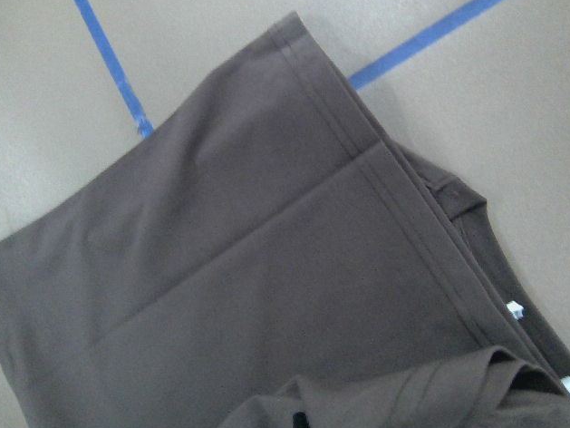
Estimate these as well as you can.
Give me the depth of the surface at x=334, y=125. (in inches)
10.2 in
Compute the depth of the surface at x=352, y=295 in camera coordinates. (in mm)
256 mm
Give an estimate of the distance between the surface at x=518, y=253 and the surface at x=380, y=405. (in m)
0.121 m
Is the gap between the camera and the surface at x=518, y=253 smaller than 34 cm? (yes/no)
yes
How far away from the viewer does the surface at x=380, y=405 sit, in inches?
7.2 in
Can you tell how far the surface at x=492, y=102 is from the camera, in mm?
241 mm
